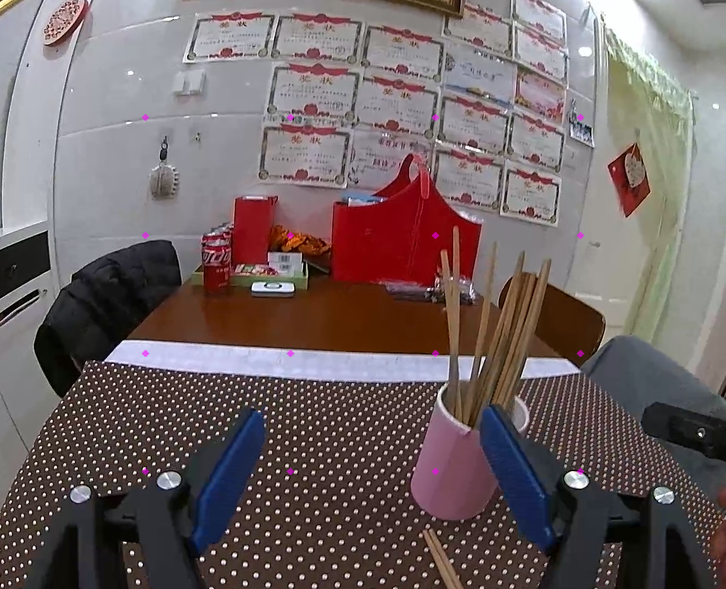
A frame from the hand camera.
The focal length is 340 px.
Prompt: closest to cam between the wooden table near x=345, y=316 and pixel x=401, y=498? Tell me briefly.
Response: Pixel x=401, y=498, by the look of it.

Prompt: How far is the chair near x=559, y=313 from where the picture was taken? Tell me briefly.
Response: It's 33.4 inches away.

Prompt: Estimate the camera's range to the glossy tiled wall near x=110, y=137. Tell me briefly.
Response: I'd estimate 31.9 inches.

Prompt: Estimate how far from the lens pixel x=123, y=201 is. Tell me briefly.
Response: Looks like 35.3 inches.

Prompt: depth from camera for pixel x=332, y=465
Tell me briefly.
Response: It's about 12.0 inches away.

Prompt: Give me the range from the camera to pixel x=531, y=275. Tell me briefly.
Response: Looks like 11.8 inches.

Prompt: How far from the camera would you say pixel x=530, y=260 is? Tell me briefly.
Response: That's 47.8 inches.

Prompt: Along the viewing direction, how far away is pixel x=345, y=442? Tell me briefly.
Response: It's about 13.5 inches away.

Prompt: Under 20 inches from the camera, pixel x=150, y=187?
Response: No

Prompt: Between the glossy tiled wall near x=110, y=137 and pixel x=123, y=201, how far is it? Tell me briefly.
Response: Approximately 9.5 inches.

